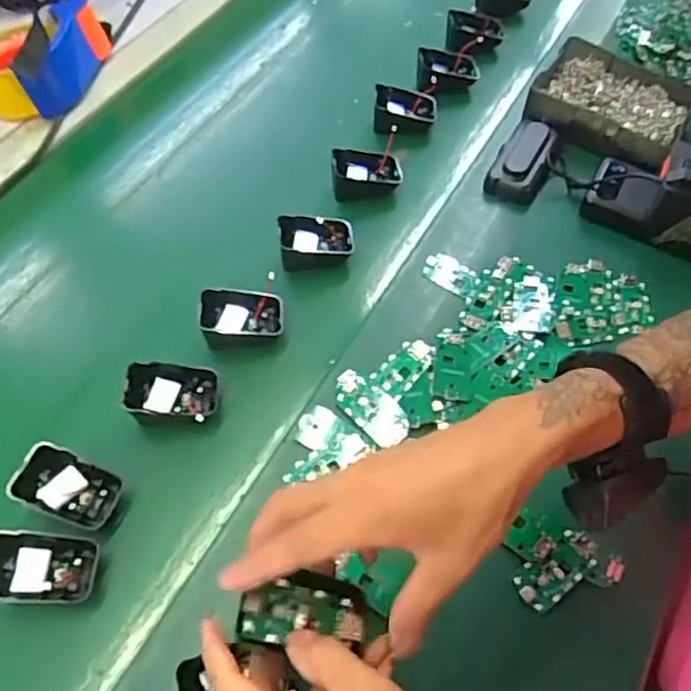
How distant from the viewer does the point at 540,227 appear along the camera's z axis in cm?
65.1

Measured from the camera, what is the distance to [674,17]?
2.745 ft

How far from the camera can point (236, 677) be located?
31.8 centimetres

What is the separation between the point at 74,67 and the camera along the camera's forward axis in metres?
0.750

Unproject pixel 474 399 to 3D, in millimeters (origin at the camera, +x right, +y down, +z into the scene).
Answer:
(103, 43, 528)

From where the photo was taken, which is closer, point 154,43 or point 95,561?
point 95,561

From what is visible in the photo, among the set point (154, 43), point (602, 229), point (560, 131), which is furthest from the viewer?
point (154, 43)

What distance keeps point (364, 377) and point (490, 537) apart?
0.233 metres

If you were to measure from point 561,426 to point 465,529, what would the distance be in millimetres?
74

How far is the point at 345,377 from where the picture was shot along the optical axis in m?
0.542

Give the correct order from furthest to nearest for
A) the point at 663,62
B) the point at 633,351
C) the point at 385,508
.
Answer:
the point at 663,62
the point at 633,351
the point at 385,508

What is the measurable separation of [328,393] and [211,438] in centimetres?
10.0

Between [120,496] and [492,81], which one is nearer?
[120,496]

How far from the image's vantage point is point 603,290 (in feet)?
1.969

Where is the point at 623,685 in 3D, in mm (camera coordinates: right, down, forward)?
(201, 246, 479)

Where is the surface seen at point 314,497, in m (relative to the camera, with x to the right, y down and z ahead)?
(-0.016, 0.078, 0.348)

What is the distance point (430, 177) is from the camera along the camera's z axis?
2.291 ft

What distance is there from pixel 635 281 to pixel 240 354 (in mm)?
365

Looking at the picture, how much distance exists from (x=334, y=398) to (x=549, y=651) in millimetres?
251

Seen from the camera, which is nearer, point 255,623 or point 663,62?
point 255,623

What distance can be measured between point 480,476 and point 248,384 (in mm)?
274

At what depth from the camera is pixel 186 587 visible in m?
0.467

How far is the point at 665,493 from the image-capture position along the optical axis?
0.542 metres
